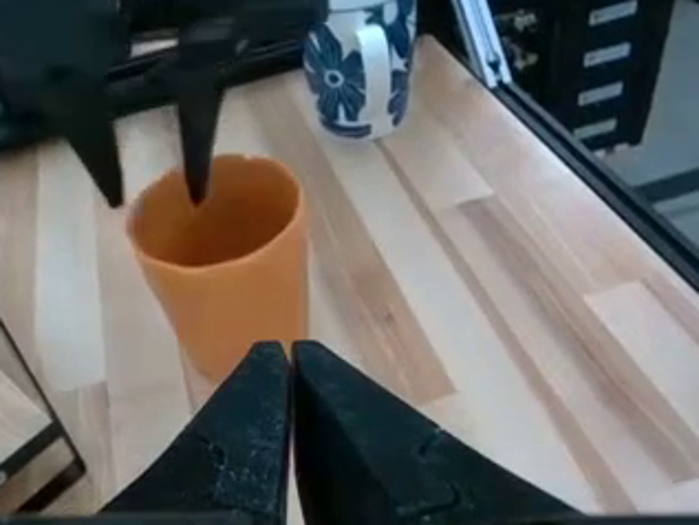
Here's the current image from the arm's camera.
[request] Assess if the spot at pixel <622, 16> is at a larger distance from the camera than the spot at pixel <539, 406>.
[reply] Yep.
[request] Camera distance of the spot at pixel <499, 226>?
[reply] 456mm.
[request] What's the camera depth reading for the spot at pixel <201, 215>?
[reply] 354mm.
